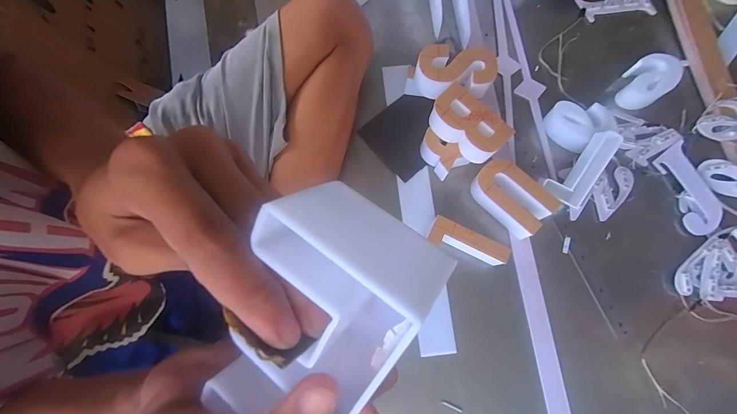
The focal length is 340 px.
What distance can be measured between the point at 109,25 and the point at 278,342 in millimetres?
1709

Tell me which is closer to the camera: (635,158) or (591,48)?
(635,158)

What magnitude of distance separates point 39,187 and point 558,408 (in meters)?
0.609

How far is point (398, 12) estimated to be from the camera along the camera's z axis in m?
0.634

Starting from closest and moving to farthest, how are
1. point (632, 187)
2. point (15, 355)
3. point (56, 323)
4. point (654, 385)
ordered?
point (15, 355) < point (56, 323) < point (654, 385) < point (632, 187)

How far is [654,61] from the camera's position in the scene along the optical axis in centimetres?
54.8

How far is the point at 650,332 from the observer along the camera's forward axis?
0.479 metres

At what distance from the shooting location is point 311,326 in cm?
11.8

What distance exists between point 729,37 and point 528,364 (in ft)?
2.222

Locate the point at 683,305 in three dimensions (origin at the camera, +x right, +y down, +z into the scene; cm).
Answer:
(44.8, 14.0, 48.9)

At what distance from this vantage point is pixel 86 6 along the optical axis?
1.210 meters

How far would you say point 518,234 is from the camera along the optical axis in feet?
1.619

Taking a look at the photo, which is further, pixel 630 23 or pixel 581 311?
pixel 630 23

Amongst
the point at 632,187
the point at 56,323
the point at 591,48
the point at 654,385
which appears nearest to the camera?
the point at 56,323

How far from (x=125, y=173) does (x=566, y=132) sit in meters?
0.578

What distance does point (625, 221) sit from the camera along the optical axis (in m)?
0.520

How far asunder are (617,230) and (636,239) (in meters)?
0.031

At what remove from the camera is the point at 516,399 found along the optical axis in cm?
45.7

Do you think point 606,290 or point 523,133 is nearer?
point 606,290

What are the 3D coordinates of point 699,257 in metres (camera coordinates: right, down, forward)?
(0.477, 0.072, 0.495)

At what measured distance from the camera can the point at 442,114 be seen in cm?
47.0

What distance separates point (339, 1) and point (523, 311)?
50.7 centimetres

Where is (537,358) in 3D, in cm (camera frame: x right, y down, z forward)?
(23.1, 20.8, 46.9)
